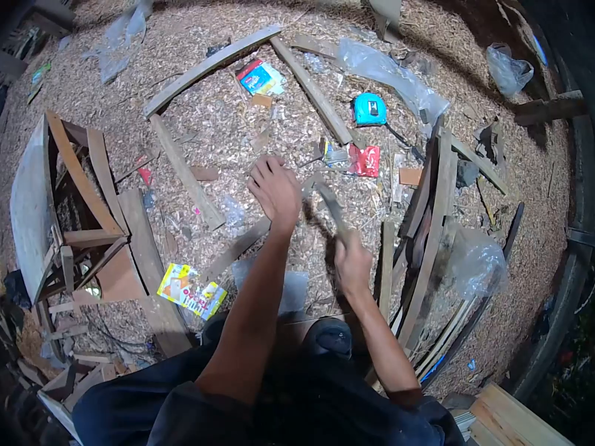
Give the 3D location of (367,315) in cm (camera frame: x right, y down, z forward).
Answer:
(12.7, 16.9, 38.2)

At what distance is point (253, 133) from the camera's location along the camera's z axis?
0.44m

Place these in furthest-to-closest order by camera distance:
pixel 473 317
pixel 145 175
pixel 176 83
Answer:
pixel 473 317
pixel 145 175
pixel 176 83

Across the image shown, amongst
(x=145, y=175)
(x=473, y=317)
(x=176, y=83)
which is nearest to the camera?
(x=176, y=83)

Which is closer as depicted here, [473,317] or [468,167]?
[468,167]

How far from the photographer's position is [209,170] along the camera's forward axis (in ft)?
1.47

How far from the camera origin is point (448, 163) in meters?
0.41

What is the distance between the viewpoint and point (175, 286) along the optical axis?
0.47 m

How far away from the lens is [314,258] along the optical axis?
501mm

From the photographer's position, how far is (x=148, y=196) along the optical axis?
450mm

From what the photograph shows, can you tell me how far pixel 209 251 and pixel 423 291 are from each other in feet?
1.61

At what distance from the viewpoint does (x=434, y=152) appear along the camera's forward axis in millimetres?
461

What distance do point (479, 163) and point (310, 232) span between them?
0.53 m

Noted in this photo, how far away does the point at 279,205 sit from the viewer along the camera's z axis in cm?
43.9

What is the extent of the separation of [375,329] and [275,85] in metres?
0.53

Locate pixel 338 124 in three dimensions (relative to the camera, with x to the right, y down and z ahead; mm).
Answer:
(83, -200, 433)

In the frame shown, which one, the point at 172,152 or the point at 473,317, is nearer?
the point at 172,152

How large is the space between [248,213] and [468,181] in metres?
0.55

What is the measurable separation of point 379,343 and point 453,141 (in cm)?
51.3

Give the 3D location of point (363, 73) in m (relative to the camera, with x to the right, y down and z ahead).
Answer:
(0.155, -0.355, 0.444)

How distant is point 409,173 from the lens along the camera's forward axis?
484mm

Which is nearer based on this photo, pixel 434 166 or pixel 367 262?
pixel 367 262

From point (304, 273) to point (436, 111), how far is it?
0.53 meters
